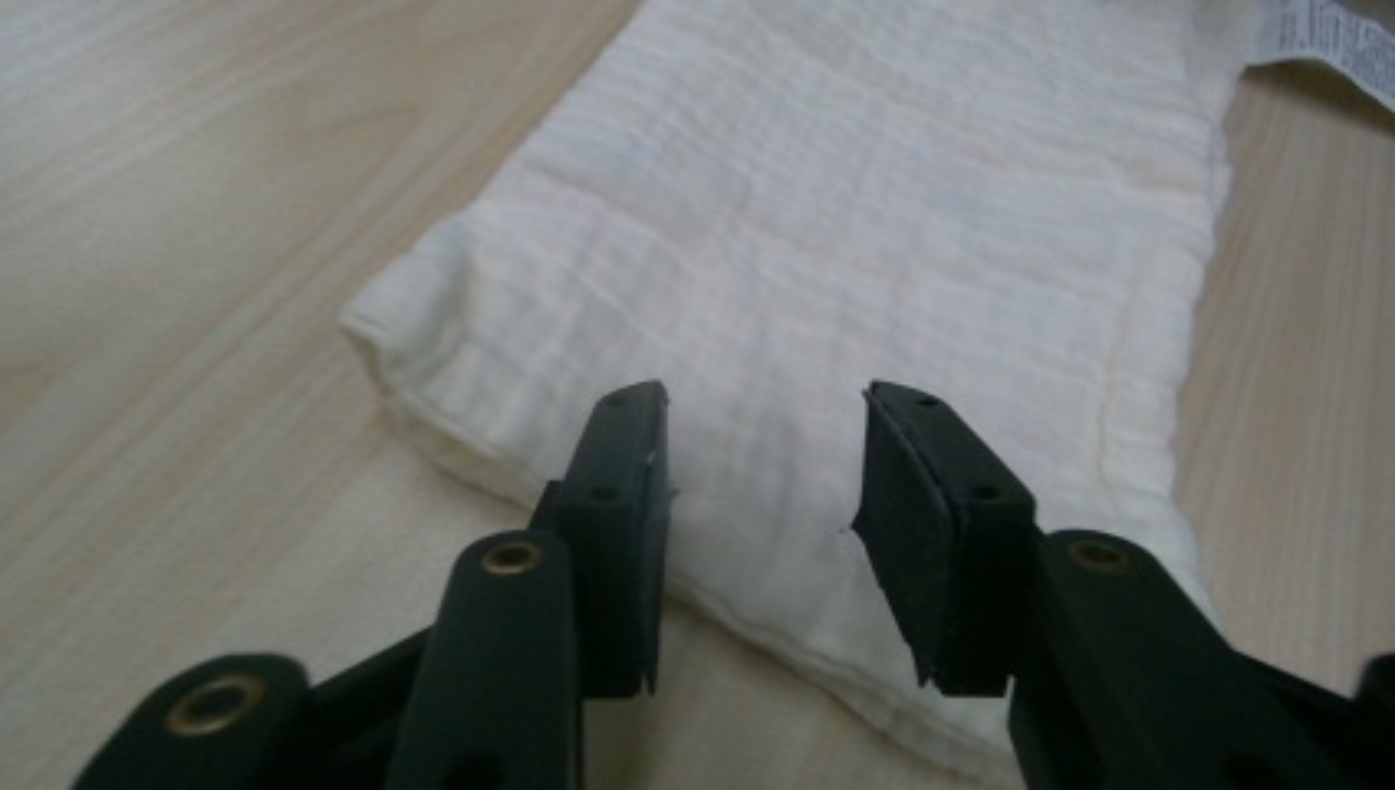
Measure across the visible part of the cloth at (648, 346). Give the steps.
Real span ~ 16.0 cm
Edge pixels: (343, 317), (1175, 397)
Span in pixels = sqrt((1175 - 343)**2 + (397 - 317)**2) = 836 px
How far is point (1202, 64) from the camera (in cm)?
21.7
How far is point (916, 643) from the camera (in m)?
0.079
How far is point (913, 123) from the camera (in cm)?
17.4
